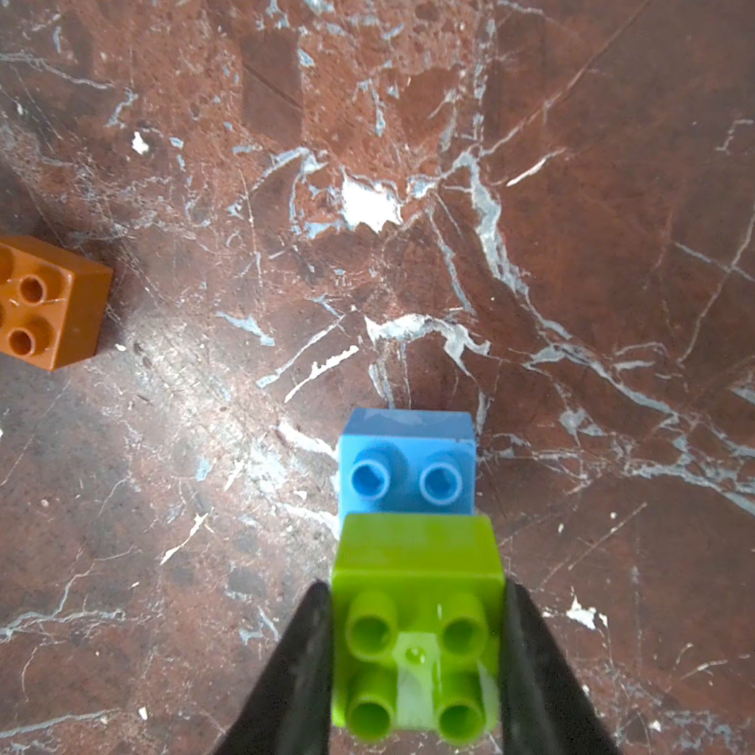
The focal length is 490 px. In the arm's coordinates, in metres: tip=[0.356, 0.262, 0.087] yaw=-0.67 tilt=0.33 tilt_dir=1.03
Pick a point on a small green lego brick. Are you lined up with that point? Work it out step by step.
Small green lego brick: at (416, 567)
Where the gripper would land: (415, 604)
Error right in the picture: about 0.000 m
Error up in the picture: about 0.010 m
Picture right, in the arm's axes = (cos(yaw), sin(yaw)) = (cos(-0.67), sin(-0.67)) = (0.784, -0.621)
Picture up, in the arm's axes = (-sin(yaw), cos(yaw)) = (0.621, 0.784)
Move = error right * picture right + error up * picture up = 0.000 * (0.784, -0.621) + 0.010 * (0.621, 0.784) = (0.006, 0.008) m
New position = tip + move = (0.356, 0.262) + (0.006, 0.008) = (0.362, 0.270) m
Distance to move = sqrt(0.006^2 + 0.008^2) = 0.010 m
Lined up (within 0.02 m)? 0.010 < 0.02, so yes
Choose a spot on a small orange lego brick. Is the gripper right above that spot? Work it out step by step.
Small orange lego brick: at (37, 291)
Where the gripper would land: (415, 604)
Error right in the picture: about -0.121 m
Error up in the picture: about 0.051 m
Picture right, in the arm's axes = (cos(yaw), sin(yaw)) = (cos(-0.67), sin(-0.67)) = (0.784, -0.621)
Picture up, in the arm's axes = (-sin(yaw), cos(yaw)) = (0.621, 0.784)
Move = error right * picture right + error up * picture up = -0.121 * (0.784, -0.621) + 0.051 * (0.621, 0.784) = (-0.063, 0.115) m
New position = tip + move = (0.356, 0.262) + (-0.063, 0.115) = (0.293, 0.377) m
Distance to move = sqrt((-0.063)^2 + 0.115^2) = 0.131 m
Lined up (within 0.02 m)? 0.131 >= 0.02, so no
